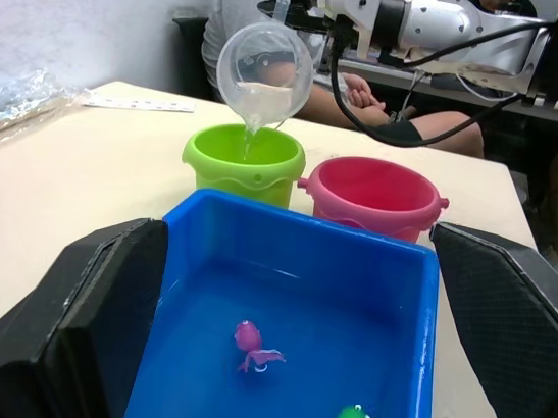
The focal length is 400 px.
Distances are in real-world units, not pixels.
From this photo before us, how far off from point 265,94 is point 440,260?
1.040ft

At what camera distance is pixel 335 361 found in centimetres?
28.1

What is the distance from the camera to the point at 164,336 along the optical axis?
0.284 metres

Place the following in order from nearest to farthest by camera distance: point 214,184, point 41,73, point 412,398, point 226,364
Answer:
1. point 412,398
2. point 226,364
3. point 214,184
4. point 41,73

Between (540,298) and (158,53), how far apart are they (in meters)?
0.947

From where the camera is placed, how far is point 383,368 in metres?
0.279

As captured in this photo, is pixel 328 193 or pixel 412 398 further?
pixel 328 193

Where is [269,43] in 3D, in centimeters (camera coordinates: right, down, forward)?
(-0.9, -15.1, 36.6)

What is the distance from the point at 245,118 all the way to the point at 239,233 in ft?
0.428

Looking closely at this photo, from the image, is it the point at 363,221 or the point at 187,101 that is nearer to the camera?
the point at 363,221

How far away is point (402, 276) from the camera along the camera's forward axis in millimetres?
293

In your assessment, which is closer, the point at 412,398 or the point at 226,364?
the point at 412,398

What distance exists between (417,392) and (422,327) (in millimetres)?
41

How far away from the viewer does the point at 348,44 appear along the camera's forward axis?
14.20 inches

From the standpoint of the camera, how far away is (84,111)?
71.7cm

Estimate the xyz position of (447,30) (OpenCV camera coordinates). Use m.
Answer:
(0.137, -0.146, 0.323)

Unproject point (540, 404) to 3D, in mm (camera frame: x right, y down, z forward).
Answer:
(40, 30, 61)

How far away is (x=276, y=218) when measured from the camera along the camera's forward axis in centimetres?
32.0

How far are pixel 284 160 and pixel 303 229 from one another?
13.6cm

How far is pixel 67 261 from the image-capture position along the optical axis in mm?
70

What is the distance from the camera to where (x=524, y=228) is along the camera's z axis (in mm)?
500

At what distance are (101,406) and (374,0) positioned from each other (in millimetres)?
341

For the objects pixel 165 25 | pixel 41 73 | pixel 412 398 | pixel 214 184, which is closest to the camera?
pixel 412 398
